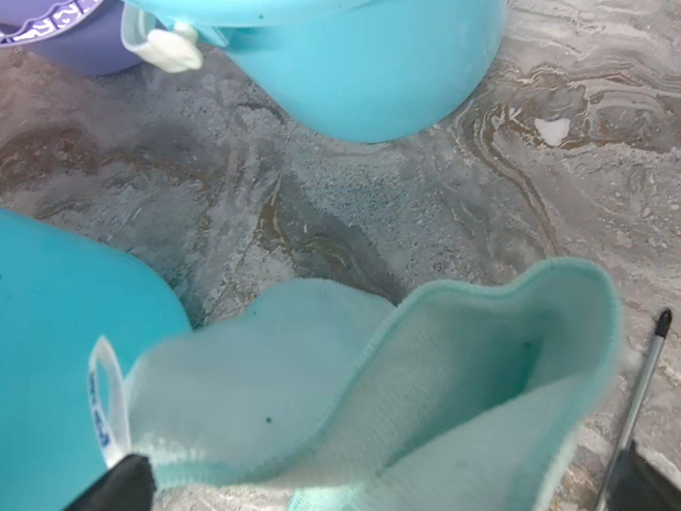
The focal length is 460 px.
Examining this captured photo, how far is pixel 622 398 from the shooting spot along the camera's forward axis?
0.247 meters

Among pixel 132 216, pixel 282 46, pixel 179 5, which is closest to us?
pixel 179 5

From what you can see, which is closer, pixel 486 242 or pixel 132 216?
pixel 486 242

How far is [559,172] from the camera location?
27.4 cm

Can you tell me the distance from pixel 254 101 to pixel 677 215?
28.9cm

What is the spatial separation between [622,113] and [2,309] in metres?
0.322

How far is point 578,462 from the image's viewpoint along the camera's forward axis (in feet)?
0.811

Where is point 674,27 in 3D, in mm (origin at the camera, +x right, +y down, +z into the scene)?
(215, -137, 268)

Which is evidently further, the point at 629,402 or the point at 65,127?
the point at 65,127

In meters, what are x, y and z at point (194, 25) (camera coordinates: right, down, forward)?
(-0.048, -0.071, 0.154)

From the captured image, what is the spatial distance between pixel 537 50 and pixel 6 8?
32.6cm

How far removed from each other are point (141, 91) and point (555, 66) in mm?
309

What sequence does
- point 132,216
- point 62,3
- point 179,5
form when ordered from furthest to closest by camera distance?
point 132,216 > point 62,3 > point 179,5

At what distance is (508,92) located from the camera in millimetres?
291

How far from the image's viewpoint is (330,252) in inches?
12.12

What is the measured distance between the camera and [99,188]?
366mm

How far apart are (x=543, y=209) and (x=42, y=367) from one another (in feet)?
0.842

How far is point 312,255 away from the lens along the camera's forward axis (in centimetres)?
31.1

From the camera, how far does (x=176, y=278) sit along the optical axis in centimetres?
33.5

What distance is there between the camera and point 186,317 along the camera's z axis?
0.304 metres

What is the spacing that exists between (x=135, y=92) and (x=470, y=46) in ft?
0.890

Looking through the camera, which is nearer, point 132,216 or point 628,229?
point 628,229

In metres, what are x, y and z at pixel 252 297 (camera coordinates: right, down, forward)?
(-0.056, 0.024, 0.317)
